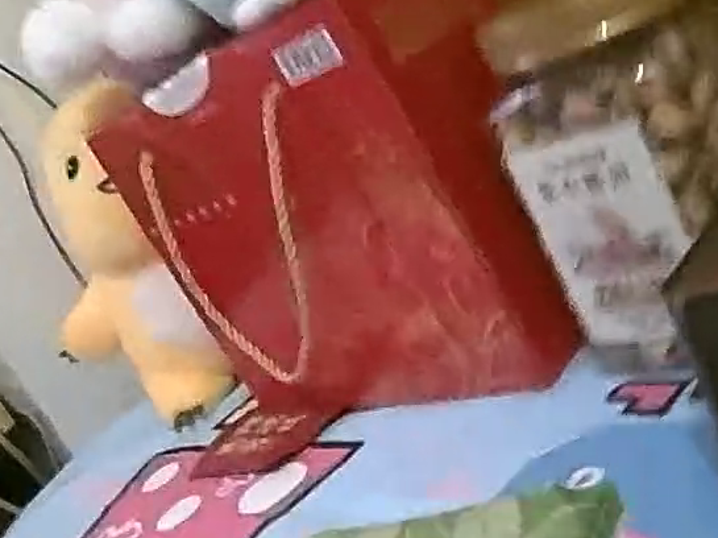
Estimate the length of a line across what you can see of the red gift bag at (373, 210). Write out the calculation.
Real size ≈ 18.8 cm
Edge pixels: (265, 25), (481, 394)
Size in the image = sqrt((481 - 265)^2 + (394 - 25)^2) = 428 px
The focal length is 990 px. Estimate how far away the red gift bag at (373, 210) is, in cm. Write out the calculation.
Depth = focal length * real size / size in the image = 990 * 18.8 / 428 = 43.5 cm
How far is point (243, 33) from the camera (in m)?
0.39
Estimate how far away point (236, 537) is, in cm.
43.9
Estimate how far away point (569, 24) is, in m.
0.32
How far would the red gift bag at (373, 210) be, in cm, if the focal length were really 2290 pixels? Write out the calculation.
Depth = focal length * real size / size in the image = 2290 * 18.8 / 428 = 100.6 cm
